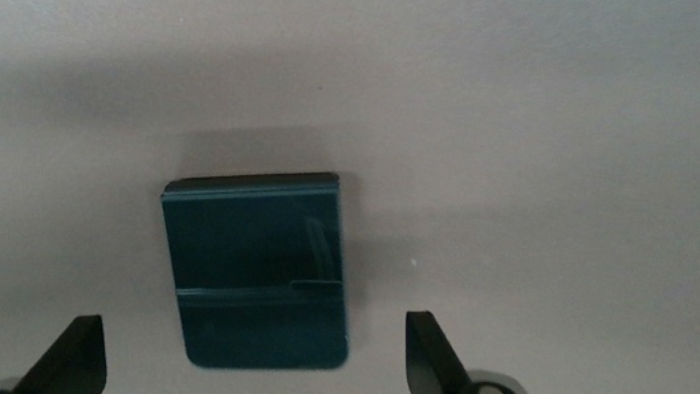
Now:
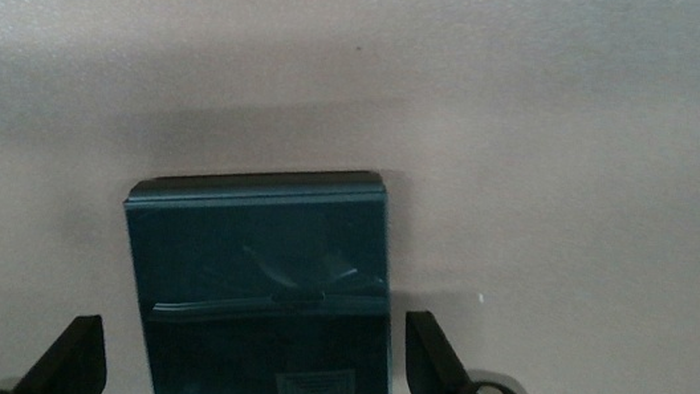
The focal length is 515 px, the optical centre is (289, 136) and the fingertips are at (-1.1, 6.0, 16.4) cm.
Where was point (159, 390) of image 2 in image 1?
[186, 329]
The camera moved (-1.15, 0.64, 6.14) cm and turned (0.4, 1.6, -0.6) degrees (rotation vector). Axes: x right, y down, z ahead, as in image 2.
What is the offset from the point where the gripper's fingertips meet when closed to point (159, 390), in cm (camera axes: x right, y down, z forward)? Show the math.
Match in image 1: (186, 329)
Lens distortion: small
Without the rotation = (186, 329) rotated by (-0.4, -1.6, 0.6) degrees = (169, 333)
Parallax in y = 333 - 390 = -57 px
Pixels from centre = 333 - 136 = 197 px
Depth = (focal length * move down - pixels from centre * move ahead) / parallax = (515 * 0.64 - 197 * 6.14) / (-57) = (329.6 - 1209.58) / (-57) = -879.98 / (-57) = 15.4 cm
Right of the camera = (x - centre x) * depth / focal length = (159 - 289) * 15.4 / 515 = -3.9 cm
Down from the camera = (y - centre y) * depth / focal length = (390 - 136) * 15.4 / 515 = 7.6 cm
From the fingertips = (right, down, depth) - fingertips = (-3.9, 7.6, 15.4) - (-1.1, 6.0, 16.4) = (-2.8, 1.6, -1.0) cm
Is that point where the fingertips would close? maybe
